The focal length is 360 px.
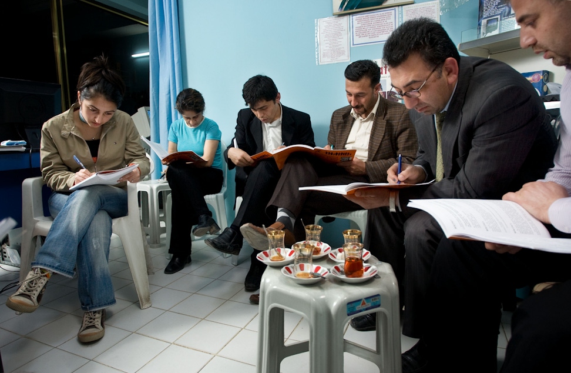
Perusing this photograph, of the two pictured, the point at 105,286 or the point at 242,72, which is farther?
the point at 242,72

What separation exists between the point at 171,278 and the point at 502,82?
6.14ft

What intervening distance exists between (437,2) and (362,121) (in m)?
0.86

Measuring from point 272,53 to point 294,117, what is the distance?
0.62 m

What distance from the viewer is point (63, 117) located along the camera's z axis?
1.75 metres

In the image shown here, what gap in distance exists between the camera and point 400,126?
1.86 metres

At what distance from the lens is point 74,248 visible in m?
1.45

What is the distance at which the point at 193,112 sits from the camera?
2.39m

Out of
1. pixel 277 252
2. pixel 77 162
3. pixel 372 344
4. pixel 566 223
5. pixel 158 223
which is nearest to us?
pixel 566 223

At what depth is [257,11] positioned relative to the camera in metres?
2.56

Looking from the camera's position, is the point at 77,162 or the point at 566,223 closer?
the point at 566,223

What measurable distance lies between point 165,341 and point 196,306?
0.30m

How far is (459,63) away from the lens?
123 centimetres

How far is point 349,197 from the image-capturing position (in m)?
1.21

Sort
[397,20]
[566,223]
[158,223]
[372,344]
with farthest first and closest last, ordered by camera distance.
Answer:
[158,223] > [397,20] > [372,344] > [566,223]

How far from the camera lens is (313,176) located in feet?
5.70

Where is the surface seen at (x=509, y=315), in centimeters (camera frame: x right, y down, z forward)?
(97, 56, 155)

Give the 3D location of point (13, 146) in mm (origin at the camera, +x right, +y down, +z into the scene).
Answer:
(-1484, -217, 1957)

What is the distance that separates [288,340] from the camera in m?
1.39

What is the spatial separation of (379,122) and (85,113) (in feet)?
4.81

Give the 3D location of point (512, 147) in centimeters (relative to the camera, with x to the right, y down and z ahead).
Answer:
(67, -11, 105)

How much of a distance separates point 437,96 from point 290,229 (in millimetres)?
817

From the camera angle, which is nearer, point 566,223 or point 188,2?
point 566,223
